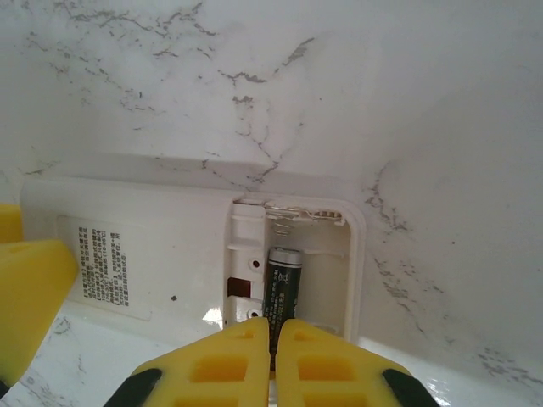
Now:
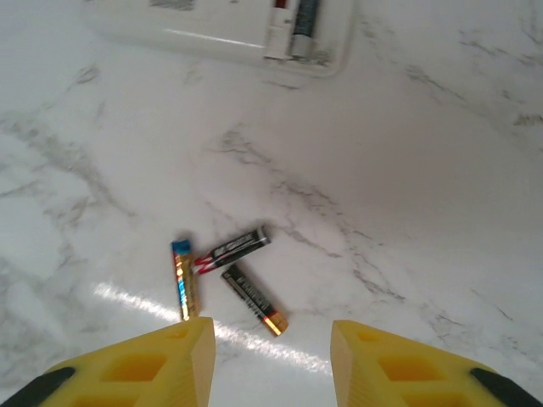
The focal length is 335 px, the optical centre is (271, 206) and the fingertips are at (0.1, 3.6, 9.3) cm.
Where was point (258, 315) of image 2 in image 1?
out of view
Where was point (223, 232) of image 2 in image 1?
out of view
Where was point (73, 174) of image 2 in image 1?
out of view
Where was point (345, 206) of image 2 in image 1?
out of view
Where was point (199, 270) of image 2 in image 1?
out of view
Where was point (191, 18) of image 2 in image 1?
[128, 315]
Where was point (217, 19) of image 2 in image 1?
[158, 317]
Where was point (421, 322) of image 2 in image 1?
out of view
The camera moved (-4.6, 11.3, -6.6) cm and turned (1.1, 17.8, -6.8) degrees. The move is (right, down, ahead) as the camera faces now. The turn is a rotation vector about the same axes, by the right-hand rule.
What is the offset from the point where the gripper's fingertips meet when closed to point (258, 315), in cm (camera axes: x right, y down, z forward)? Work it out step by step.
Same point in image 1: out of view, so can't triangulate
Depth ≈ 17.0 cm
Right of the camera = (x - centre x) * depth / focal length = (258 - 271) * 17.0 / 335 = -0.7 cm
Down from the camera = (y - centre y) * depth / focal length = (315 - 206) * 17.0 / 335 = 5.5 cm
From the fingertips = (right, down, depth) - fingertips = (-0.7, 5.5, 17.0) - (0.1, 3.6, 9.3) = (-0.8, 1.9, 7.7) cm
Between the fingers? no
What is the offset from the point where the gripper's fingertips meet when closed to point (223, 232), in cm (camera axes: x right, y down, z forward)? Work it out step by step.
Same point in image 1: out of view, so can't triangulate
Depth ≈ 17.7 cm
Right of the camera = (x - centre x) * depth / focal length = (223 - 271) * 17.7 / 335 = -2.5 cm
Down from the camera = (y - centre y) * depth / focal length = (232 - 206) * 17.7 / 335 = 1.4 cm
From the fingertips = (right, down, depth) - fingertips = (-2.5, 1.4, 17.7) - (0.1, 3.6, 9.3) = (-2.6, -2.2, 8.4) cm
Between the fingers? no
